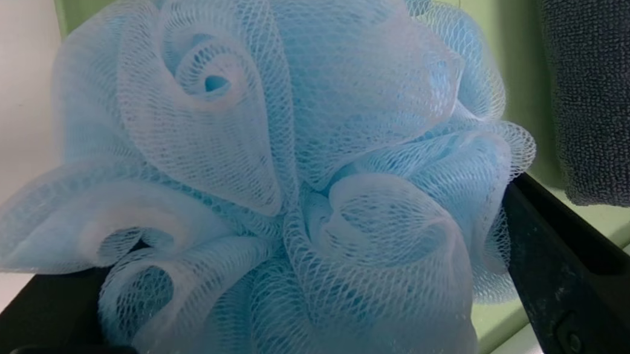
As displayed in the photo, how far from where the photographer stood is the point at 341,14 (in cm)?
7.7

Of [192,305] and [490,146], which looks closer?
[192,305]

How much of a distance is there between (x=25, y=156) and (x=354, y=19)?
0.528ft

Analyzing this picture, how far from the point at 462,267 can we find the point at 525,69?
12.3cm

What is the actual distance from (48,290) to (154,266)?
19mm

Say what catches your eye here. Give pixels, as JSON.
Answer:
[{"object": "blue mesh puff", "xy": [289, 133]}]

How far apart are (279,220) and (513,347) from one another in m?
0.152

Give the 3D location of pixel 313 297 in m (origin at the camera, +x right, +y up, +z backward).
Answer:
(0.000, -0.023, -0.075)

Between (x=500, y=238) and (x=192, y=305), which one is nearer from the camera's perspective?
(x=192, y=305)

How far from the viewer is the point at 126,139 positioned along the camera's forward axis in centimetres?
7.5

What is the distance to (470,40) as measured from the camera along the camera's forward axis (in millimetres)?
93

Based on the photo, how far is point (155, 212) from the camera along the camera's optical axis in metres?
0.071

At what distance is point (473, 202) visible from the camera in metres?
0.090

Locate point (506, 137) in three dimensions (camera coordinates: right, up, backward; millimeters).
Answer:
(45, 9, -95)

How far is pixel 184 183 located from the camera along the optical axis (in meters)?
0.074

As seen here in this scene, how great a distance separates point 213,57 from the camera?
2.77 inches

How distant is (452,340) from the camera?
0.242 feet
